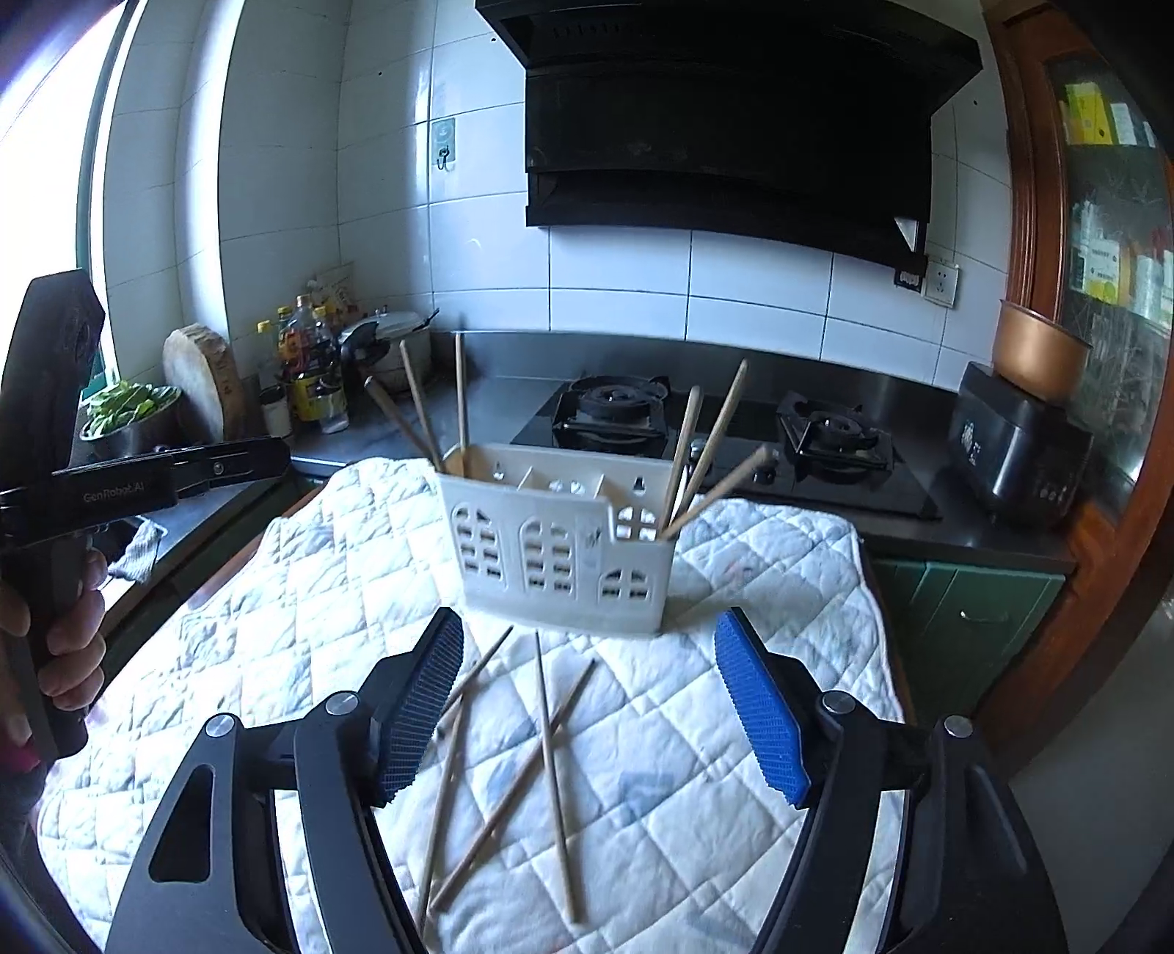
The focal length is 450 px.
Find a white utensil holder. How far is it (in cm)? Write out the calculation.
Location: (556, 541)
Edge pixels: (450, 529), (673, 549)
Apparent size = √((673 - 450)² + (549 - 529)²) = 224 px
True size ≈ 18.1 cm
Depth = focal length × true size / apparent size = 450 × 18.1 / 224 = 36.4 cm
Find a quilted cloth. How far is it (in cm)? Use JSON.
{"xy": [682, 842], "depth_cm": 22.5}
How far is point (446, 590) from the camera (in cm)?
42.9
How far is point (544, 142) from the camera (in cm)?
73.3
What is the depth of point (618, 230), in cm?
89.1
